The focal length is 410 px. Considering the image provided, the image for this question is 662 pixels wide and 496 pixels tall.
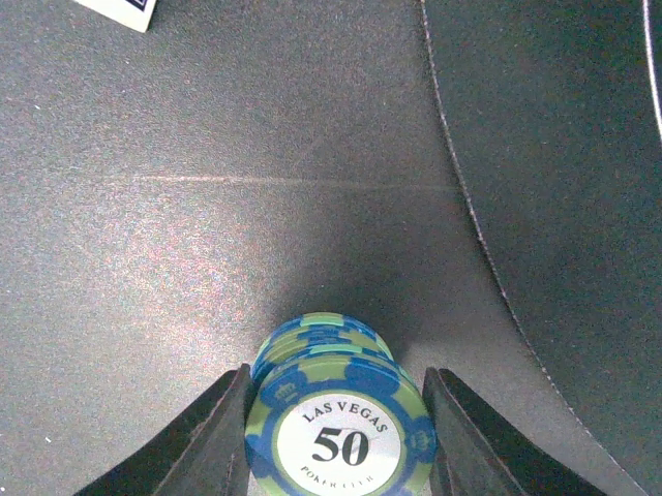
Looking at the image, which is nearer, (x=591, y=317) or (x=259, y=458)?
(x=259, y=458)

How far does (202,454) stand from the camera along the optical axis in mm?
62

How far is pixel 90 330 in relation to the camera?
0.114 meters

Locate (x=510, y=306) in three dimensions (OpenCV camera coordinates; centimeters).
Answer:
(4.8, 1.5, 10.5)

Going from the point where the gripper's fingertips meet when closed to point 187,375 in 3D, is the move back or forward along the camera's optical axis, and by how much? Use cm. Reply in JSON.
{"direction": "forward", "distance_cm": 2.1}

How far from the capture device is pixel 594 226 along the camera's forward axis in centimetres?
9.8

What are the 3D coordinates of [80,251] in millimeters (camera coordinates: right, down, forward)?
(-66, 1, 108)

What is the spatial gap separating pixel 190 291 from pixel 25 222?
0.048 metres

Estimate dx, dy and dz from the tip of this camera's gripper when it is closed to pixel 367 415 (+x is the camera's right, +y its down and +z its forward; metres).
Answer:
(0.005, 0.000, -0.015)

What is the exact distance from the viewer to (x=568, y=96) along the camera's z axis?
9.1 centimetres

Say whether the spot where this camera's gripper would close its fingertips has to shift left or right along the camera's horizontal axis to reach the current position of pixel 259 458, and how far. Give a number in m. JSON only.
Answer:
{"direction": "left", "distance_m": 0.017}

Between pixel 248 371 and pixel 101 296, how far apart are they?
0.051 m

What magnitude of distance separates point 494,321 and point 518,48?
0.219ft

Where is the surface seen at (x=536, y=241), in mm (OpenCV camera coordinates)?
(52, -2, 100)

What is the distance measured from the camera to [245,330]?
11.2 centimetres

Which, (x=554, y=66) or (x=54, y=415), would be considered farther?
(x=54, y=415)

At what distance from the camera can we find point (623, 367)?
107 millimetres

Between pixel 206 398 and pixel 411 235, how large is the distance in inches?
2.38

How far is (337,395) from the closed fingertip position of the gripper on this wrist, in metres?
0.016

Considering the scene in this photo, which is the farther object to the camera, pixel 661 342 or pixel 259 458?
pixel 661 342

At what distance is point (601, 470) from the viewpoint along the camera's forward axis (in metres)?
0.118

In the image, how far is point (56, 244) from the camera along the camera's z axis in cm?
10.8

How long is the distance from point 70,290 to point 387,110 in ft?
0.320

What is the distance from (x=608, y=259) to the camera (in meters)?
0.100

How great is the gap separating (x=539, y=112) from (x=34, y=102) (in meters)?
0.121
